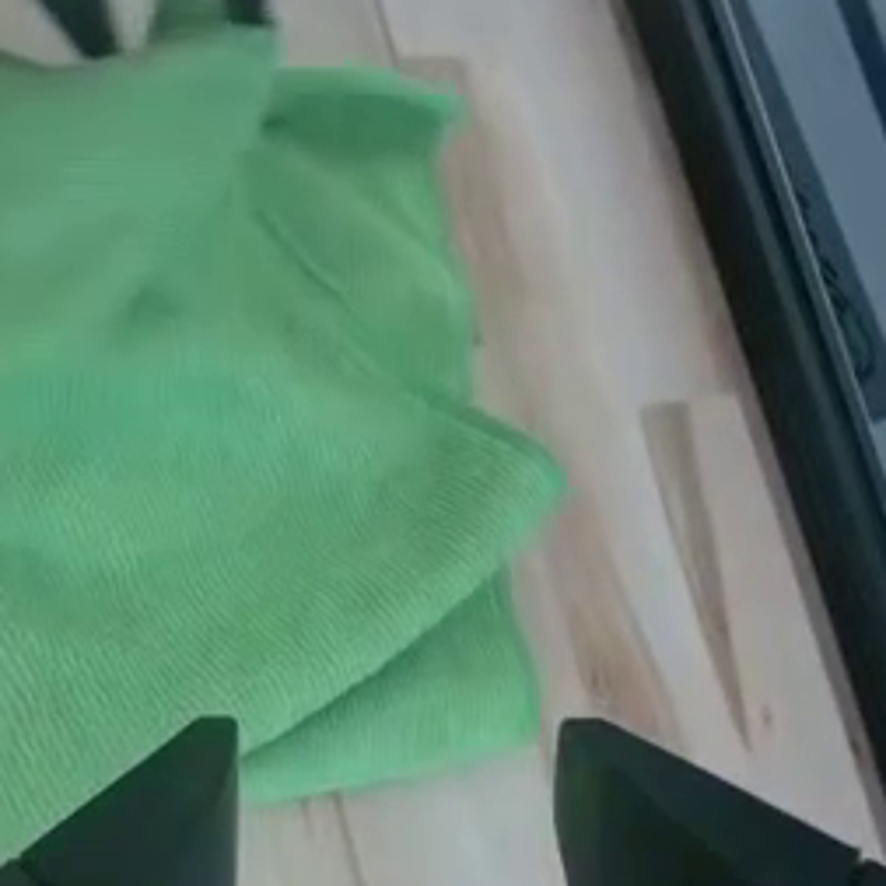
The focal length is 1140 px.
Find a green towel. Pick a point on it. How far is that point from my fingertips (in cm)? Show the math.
Where the fingertips would meet: pixel (403, 757), depth ≈ 10.9 cm
Green towel: pixel (211, 516), depth ≈ 26.3 cm
Forward = object depth − fingertip depth = 26.3 − 10.9 = 15.4 cm
Right of the fingertips ≈ -2.9 cm
Down from the fingertips ≈ -2.9 cm
Total distance = √(forward² + right² + down²) = √(15.4² + (-2.9)² + (-2.9)²) = 15.9 cm
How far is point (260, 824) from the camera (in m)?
0.268
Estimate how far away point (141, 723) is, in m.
0.246
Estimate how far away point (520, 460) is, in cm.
28.0
